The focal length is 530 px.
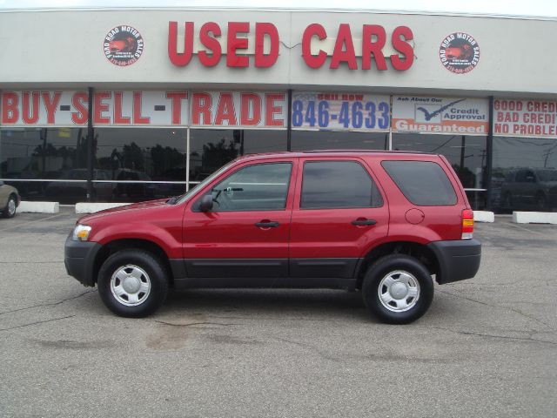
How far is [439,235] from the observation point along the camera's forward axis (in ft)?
19.3

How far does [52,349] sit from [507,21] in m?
16.1

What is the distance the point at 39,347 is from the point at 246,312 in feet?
7.55

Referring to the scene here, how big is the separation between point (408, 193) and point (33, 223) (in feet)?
38.2

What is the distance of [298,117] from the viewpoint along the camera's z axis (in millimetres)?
17094

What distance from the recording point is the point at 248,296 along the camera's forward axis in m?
7.07

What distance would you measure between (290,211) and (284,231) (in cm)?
23

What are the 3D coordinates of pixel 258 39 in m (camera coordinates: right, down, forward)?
(-0.58, -5.01, 15.73)

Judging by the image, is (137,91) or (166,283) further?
(137,91)

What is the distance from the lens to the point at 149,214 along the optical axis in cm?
591

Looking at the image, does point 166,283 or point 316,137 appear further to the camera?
point 316,137

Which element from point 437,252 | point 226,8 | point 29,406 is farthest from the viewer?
point 226,8

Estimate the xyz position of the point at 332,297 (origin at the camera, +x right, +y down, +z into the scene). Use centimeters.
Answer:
(73, 119, 714)

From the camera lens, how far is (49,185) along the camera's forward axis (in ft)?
58.1

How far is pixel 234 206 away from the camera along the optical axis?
5.94 metres

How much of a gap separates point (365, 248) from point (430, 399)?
2103mm

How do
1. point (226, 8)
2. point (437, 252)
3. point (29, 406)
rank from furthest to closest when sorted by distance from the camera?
1. point (226, 8)
2. point (437, 252)
3. point (29, 406)

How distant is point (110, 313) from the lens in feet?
20.3

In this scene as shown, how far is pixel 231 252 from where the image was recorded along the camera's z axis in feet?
19.2

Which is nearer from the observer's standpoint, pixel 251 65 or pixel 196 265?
pixel 196 265

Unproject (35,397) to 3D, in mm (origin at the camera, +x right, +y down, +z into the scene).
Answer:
(-1807, 1400, 3951)

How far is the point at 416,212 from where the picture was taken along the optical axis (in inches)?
232

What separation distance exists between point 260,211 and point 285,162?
0.65m
